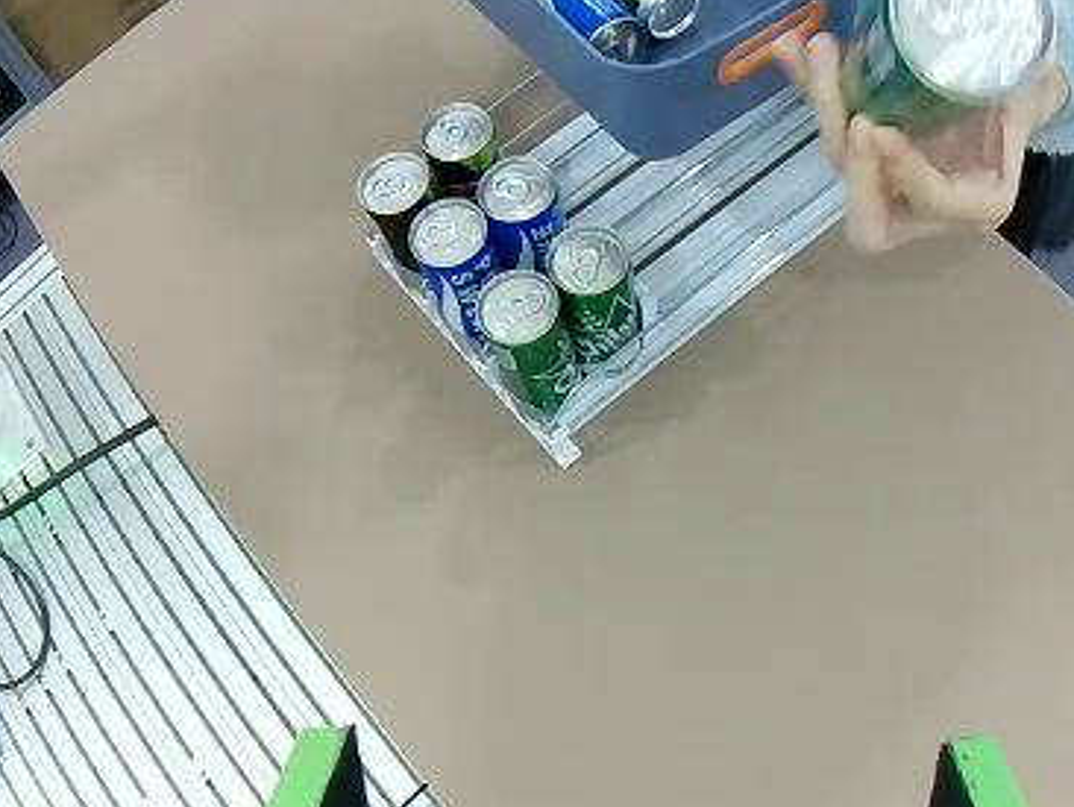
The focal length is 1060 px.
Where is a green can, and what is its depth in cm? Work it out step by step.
Pixel: (588, 262)
Endpoints: (565, 308), (632, 286)
Size in pixels = √((632 - 565)² + (308 - 286)²) = 71 px
True size ≈ 4.5 cm
Distance from the camera = focal length × true size / size in pixels = 1060 × 4.5 / 71 = 67.2 cm
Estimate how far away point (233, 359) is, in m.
0.807
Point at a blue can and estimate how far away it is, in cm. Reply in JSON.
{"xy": [450, 247], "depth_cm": 65.8}
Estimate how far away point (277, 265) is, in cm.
83.3
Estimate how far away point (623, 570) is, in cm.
72.4
